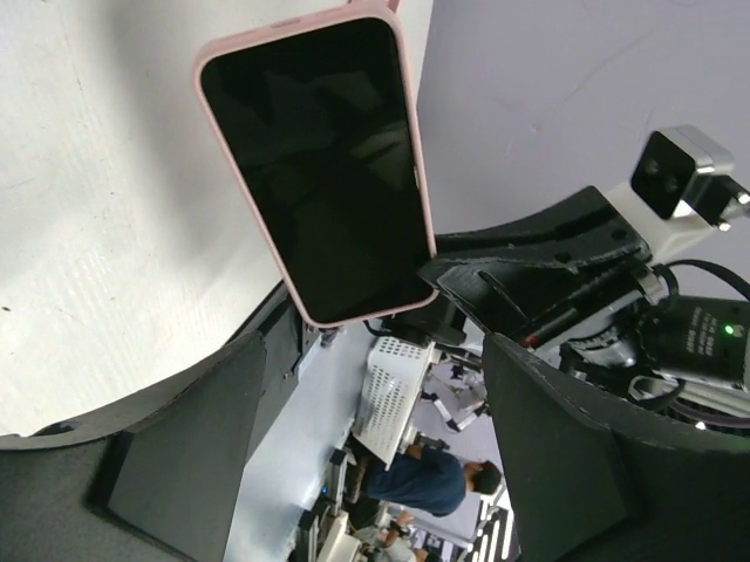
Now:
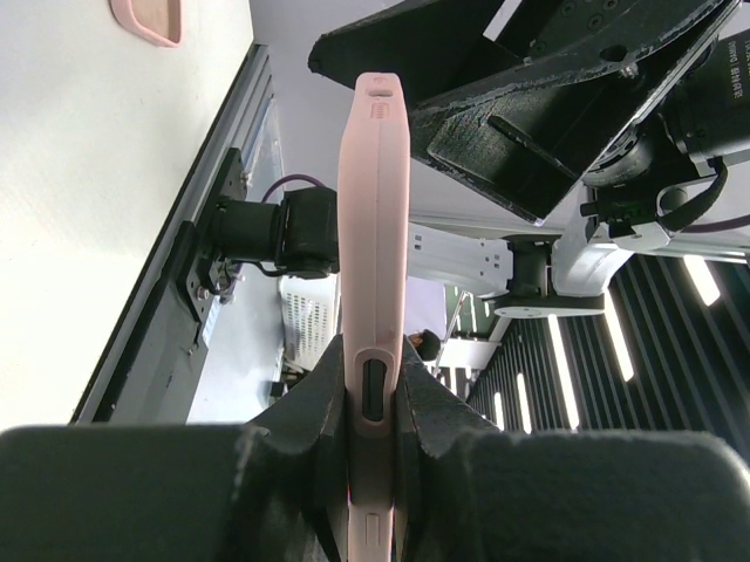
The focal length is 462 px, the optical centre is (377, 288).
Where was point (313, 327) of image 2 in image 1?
[389, 405]
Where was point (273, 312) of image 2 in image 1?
[356, 379]
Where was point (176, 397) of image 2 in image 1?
[264, 410]
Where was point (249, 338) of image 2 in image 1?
[330, 392]
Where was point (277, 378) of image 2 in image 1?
[340, 446]
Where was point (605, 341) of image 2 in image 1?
hidden
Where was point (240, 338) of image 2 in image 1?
[324, 388]
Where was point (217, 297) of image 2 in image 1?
[319, 339]
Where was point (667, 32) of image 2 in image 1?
moved
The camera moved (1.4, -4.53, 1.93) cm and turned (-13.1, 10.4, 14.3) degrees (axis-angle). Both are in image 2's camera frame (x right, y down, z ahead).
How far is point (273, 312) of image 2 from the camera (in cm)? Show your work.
Same point in image 1: (356, 379)
Lens distortion: small
With the camera's turn undone = (356, 379) rotated by (13.1, -10.4, -14.3) degrees = (282, 287)
Shift in y = 287 − 312 = -25 px
Pixels from centre = 287 − 288 = -1 px
Depth = (focal length × move down − pixels from centre × move ahead) / shift = (462 × (-4.53) − (-1) × 1.93) / (-25) = (-2092.86 − (-1.93)) / (-25) = -2090.93 / (-25) = 83.6 cm
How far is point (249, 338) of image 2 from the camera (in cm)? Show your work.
Same point in image 1: (330, 392)
Lens distortion: small
With the camera's turn undone = (330, 392) rotated by (13.1, -10.4, -14.3) degrees = (260, 306)
Shift in y = 306 − 338 = -32 px
Pixels from centre = 306 − 288 = 18 px
Depth = (focal length × move down − pixels from centre × move ahead) / shift = (462 × (-4.53) − 18 × 1.93) / (-32) = (-2092.86 − 34.74) / (-32) = -2127.6 / (-32) = 66.5 cm
